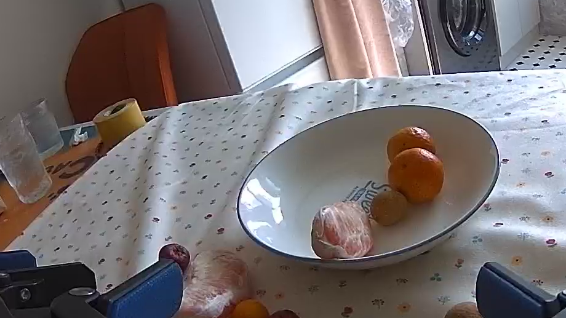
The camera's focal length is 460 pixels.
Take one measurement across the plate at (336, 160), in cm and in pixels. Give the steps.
Physical size ≈ 20.0 cm
Edge pixels: (243, 228), (496, 149)
Size in pixels = √((496 − 243)² + (228 − 149)²) = 265 px
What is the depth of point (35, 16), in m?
1.22
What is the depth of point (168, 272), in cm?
11.7
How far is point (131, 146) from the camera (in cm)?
62.8
